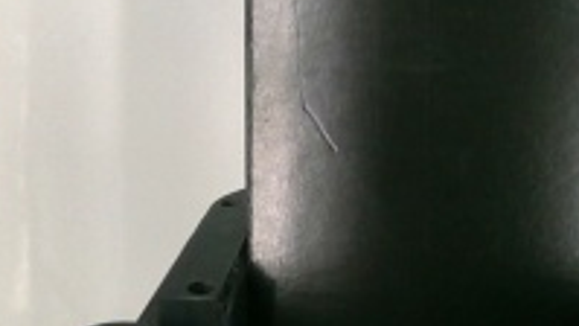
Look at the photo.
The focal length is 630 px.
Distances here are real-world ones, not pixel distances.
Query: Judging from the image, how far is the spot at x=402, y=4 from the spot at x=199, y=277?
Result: 1.6 in
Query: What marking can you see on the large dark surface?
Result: There is a thin, pale line on it that bends and runs diagonally down to the right at its lower end.
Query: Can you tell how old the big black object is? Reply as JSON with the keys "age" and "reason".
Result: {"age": null, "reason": "I can't tell its age from a photo."}
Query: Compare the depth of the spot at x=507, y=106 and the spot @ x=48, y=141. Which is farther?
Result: It would be the spot @ x=48, y=141.
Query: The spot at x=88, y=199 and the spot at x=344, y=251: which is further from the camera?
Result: The spot at x=88, y=199 is farther.
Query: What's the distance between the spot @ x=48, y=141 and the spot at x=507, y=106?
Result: Roughly 5.8 in.
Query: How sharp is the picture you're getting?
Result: Rather soft and low in detail.
